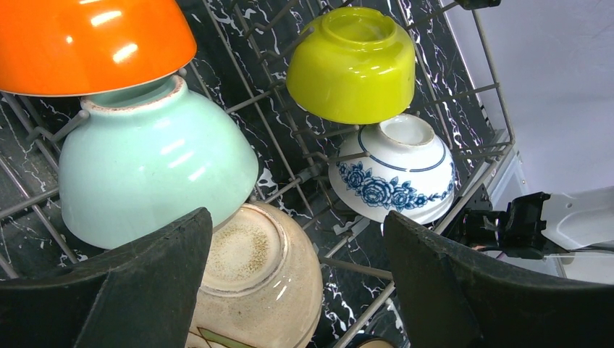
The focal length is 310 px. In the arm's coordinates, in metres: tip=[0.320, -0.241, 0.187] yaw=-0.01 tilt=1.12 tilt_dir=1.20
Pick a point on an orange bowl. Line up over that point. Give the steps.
Orange bowl: at (84, 46)
Spot straight below the gripper: (247, 214)
Gap right in the picture ~ -0.089 m
Gap up in the picture ~ 0.078 m
Picture right, in the arm's axes = (cos(yaw), sin(yaw)) = (cos(-0.01), sin(-0.01)) = (1.000, -0.010)
Picture up, in the arm's axes = (-sin(yaw), cos(yaw)) = (0.010, 1.000)
Move = gap right * picture right + gap up * picture up = -0.089 * (1.000, -0.010) + 0.078 * (0.010, 1.000) = (-0.088, 0.079) m
New position = tip + move = (0.320, -0.241) + (-0.088, 0.079) = (0.232, -0.162) m
Length of the move = sqrt((-0.088)**2 + 0.079**2) = 0.118 m
Already lined up (within 0.02 m)? 0.118 >= 0.02, so no
